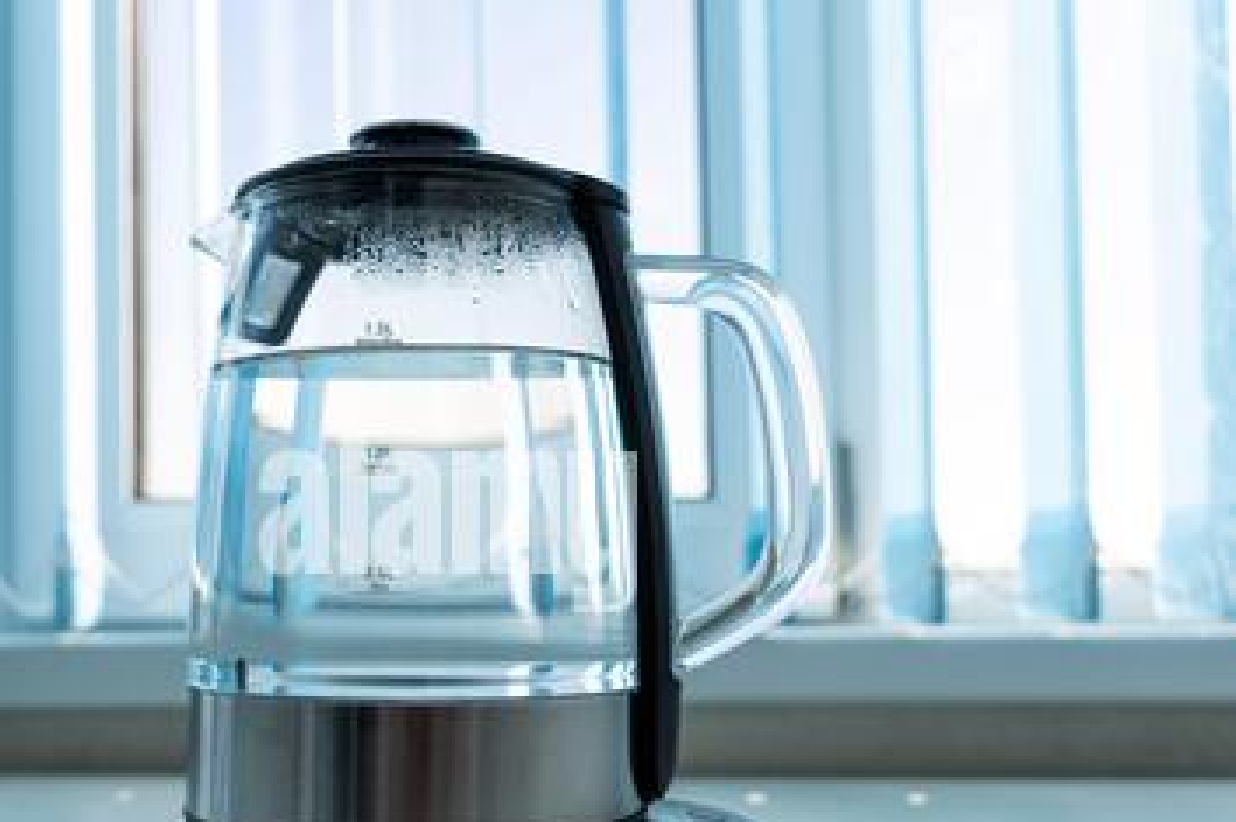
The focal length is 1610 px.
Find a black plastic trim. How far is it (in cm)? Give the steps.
Pixel: (653, 498)
Endpoints: (610, 211), (660, 799)
Size in the image = sqrt((660 - 610)**2 + (799 - 211)**2) = 590 px
Physical size ~ 18.4 cm
Depth = focal length * physical size / size in the image = 1610 * 18.4 / 590 = 50.2 cm
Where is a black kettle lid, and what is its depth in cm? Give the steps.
Pixel: (425, 162)
Endpoints: (250, 180), (621, 190)
Size in the image = sqrt((621 - 250)**2 + (190 - 180)**2) = 371 px
Physical size ~ 11.1 cm
Depth = focal length * physical size / size in the image = 1610 * 11.1 / 371 = 48.2 cm
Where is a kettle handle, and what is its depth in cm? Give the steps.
Pixel: (782, 445)
Endpoints: (747, 267), (772, 627)
Size in the image = sqrt((772 - 747)**2 + (627 - 267)**2) = 361 px
Physical size ~ 11.9 cm
Depth = focal length * physical size / size in the image = 1610 * 11.9 / 361 = 53.1 cm
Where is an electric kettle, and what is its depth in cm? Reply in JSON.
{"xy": [463, 571], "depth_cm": 54.3}
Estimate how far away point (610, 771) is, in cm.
49.1
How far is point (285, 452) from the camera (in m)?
0.544
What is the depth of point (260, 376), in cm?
54.4
